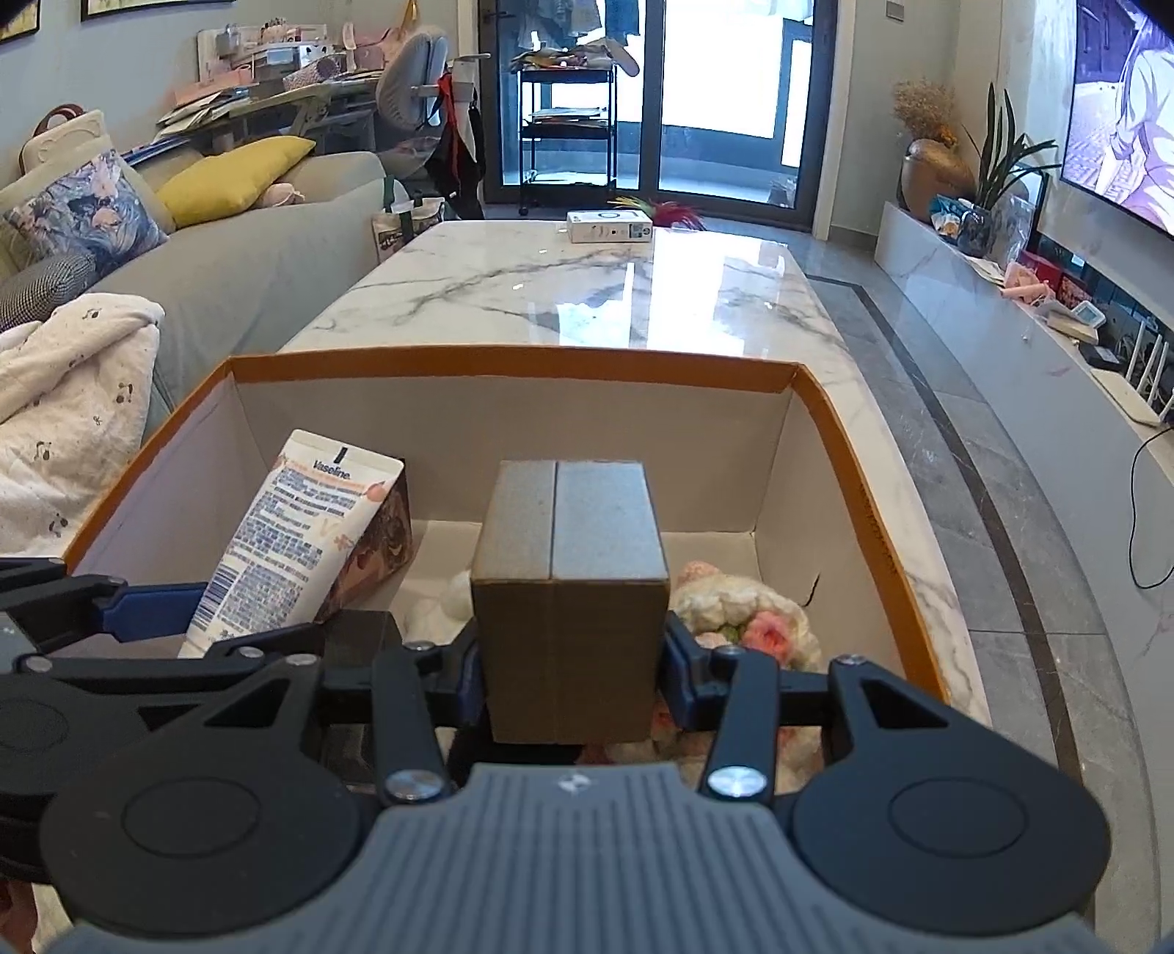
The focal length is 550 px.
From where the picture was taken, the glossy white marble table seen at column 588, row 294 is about 57.6 cm away.
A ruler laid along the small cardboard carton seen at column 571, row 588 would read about 6.8 cm.
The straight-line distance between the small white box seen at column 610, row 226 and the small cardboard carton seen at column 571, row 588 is 72.5 cm.
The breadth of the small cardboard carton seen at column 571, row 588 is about 3.7 cm.
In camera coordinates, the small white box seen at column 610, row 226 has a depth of 70.8 cm.
